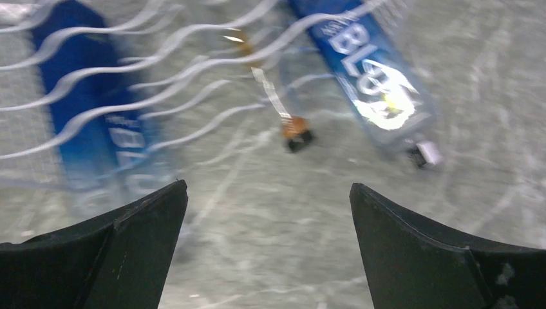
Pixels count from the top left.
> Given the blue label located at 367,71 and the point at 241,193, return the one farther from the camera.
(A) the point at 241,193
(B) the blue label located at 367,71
A
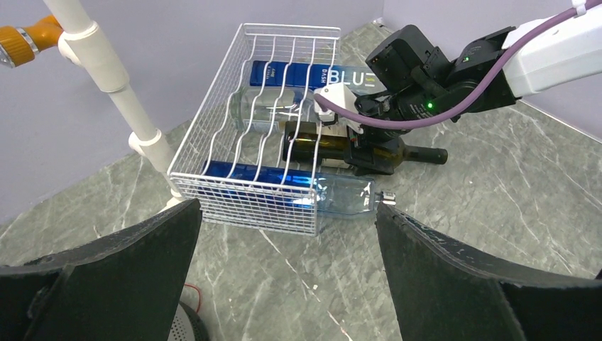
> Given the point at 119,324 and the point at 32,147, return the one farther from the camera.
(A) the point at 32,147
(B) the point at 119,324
A
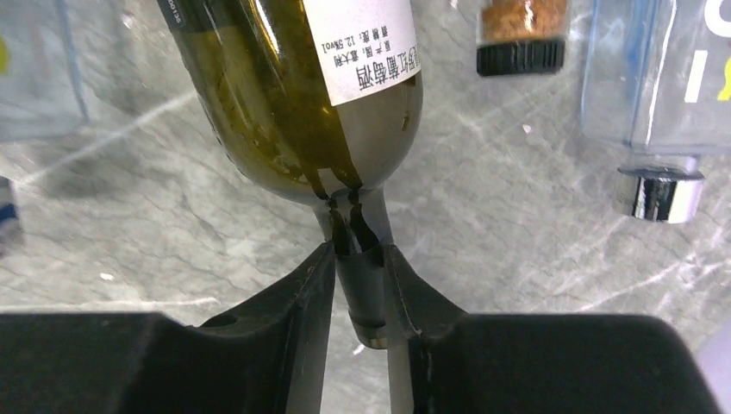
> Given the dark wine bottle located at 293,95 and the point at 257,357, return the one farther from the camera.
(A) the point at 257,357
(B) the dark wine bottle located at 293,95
B
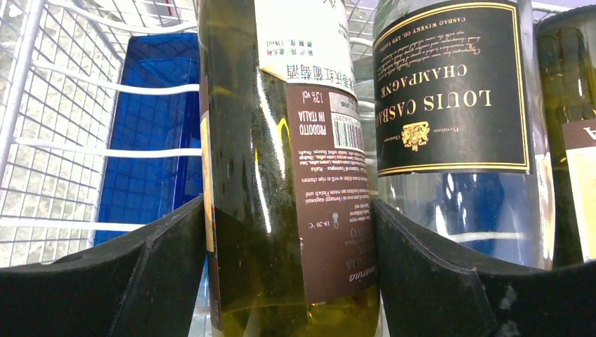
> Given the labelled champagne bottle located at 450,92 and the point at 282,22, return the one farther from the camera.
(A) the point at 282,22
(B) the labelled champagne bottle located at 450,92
B
